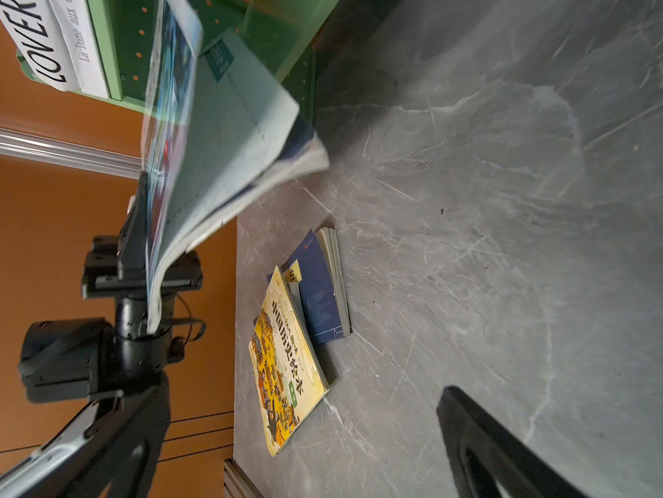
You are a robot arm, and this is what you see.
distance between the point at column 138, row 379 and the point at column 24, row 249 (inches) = 23.4
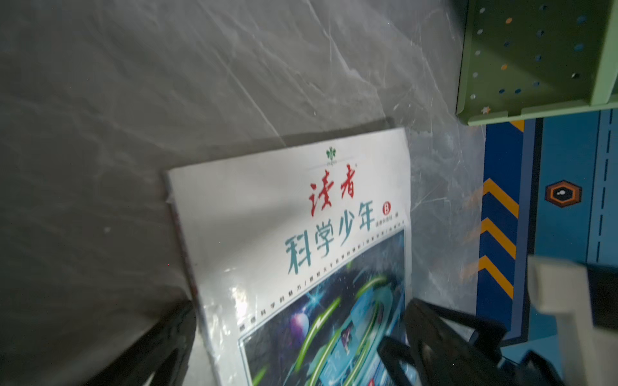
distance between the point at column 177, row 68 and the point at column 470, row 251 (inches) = 20.2
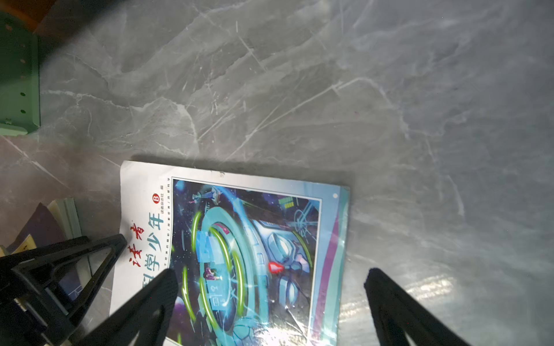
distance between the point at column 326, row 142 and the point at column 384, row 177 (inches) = 2.1
